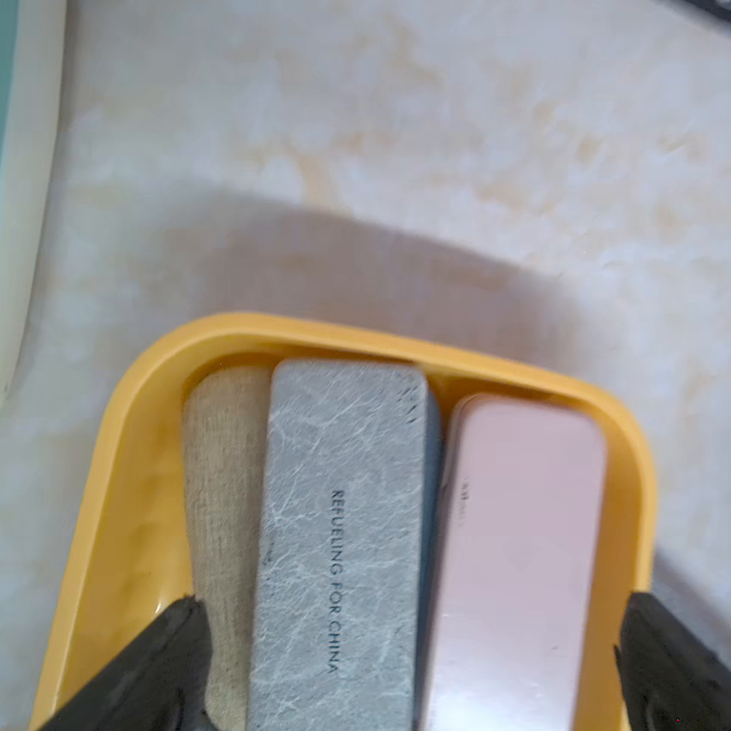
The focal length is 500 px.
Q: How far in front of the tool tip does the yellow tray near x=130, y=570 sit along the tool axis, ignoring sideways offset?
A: 85mm along the approach axis.
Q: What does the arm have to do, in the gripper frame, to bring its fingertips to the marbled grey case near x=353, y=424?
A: Move the gripper 20mm to the left, 28mm down and 104mm forward.
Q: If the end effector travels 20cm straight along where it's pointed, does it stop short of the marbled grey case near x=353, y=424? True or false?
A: false
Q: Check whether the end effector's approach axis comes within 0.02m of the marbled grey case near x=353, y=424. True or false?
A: false
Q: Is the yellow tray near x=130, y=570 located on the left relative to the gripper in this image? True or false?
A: true
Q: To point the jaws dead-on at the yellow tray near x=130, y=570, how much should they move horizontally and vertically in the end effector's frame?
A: The alignment correction needed for the yellow tray near x=130, y=570 in the tool frame is 115mm to the left and 84mm down.
